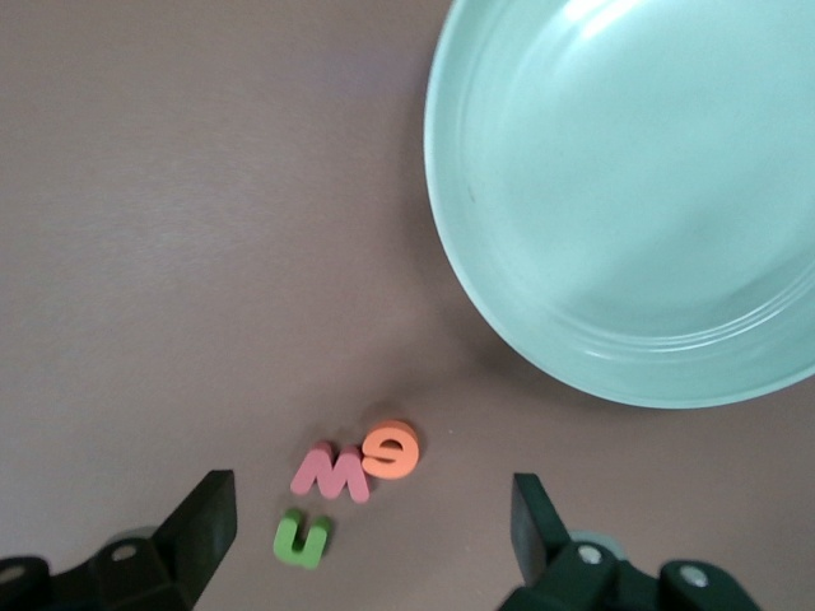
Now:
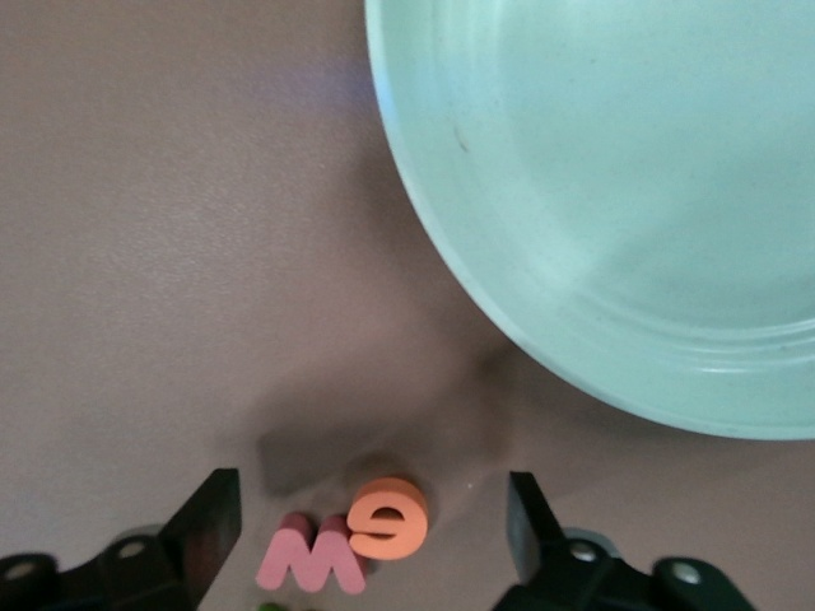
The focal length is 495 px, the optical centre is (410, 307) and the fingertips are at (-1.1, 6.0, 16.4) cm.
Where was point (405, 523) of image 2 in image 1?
[403, 453]
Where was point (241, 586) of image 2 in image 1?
[274, 493]
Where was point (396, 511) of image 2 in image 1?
[398, 442]
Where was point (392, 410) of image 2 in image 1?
[403, 372]
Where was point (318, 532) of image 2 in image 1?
[340, 454]
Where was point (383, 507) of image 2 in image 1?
[389, 439]
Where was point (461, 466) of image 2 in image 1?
[447, 417]
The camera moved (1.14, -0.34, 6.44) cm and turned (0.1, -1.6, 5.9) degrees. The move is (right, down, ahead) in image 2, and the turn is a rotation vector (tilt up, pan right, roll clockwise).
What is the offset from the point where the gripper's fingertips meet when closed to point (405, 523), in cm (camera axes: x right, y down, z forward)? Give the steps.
Same point in image 1: (403, 453)
Lens distortion: small
With the camera's turn undone = (403, 453) rotated by (-0.1, 1.6, -5.9) degrees = (432, 453)
Disparity in y = 453 - 523 = -70 px
Pixels from centre = 453 - 307 = 146 px
Depth = (focal length * move down - pixels from centre * move ahead) / disparity = (495 * (-0.34) - 146 * 6.44) / (-70) = (-168.3 - 940.24) / (-70) = -1108.54 / (-70) = 15.8 cm
Right of the camera = (x - centre x) * depth / focal length = (405 - 410) * 15.8 / 495 = -0.2 cm
Down from the camera = (y - centre y) * depth / focal length = (523 - 307) * 15.8 / 495 = 6.9 cm
From the fingertips = (right, down, depth) - fingertips = (-0.2, 6.9, 15.8) - (-1.1, 6.0, 16.4) = (0.9, 0.9, -0.6) cm
Between the fingers? yes
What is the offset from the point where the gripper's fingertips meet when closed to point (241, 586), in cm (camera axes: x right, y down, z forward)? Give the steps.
Same point in image 1: (274, 493)
Lens distortion: small
With the camera's turn undone = (274, 493) rotated by (-0.1, 1.6, -5.9) degrees = (308, 505)
Disparity in y = 505 - 586 = -81 px
Pixels from centre = 505 - 307 = 198 px
Depth = (focal length * move down - pixels from centre * move ahead) / disparity = (495 * (-0.34) - 198 * 6.44) / (-81) = (-168.3 - 1275.12) / (-81) = -1443.42 / (-81) = 17.8 cm
Right of the camera = (x - centre x) * depth / focal length = (241 - 410) * 17.8 / 495 = -6.1 cm
Down from the camera = (y - centre y) * depth / focal length = (586 - 307) * 17.8 / 495 = 10.0 cm
From the fingertips = (right, down, depth) - fingertips = (-6.1, 10.0, 17.8) - (-1.1, 6.0, 16.4) = (-5.0, 4.0, 1.4) cm
Between the fingers? no
